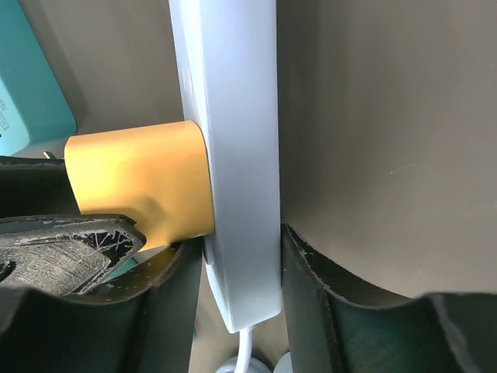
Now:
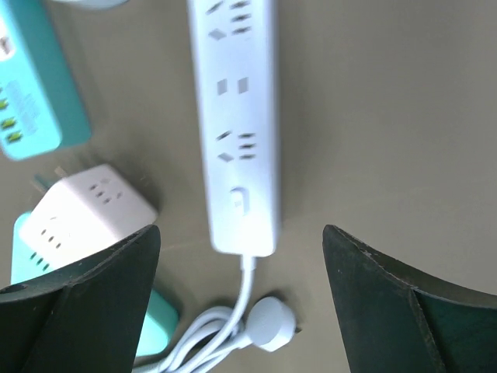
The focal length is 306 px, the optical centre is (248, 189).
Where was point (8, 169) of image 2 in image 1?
hidden
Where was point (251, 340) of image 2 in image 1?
out of view
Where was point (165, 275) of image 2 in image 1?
hidden
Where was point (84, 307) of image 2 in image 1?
on the gripper
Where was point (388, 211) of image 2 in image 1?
[475, 239]
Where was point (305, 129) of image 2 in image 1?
[319, 102]
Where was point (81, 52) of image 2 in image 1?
[50, 29]
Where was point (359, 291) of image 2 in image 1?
on the gripper
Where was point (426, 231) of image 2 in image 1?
out of view
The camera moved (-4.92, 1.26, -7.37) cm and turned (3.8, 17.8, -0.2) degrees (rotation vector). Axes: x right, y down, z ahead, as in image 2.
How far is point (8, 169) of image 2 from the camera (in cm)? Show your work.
In image 1: hidden, so can't triangulate
Depth ≈ 25.3 cm
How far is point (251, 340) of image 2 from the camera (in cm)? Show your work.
In image 1: out of view, so can't triangulate
Depth ≈ 22.9 cm
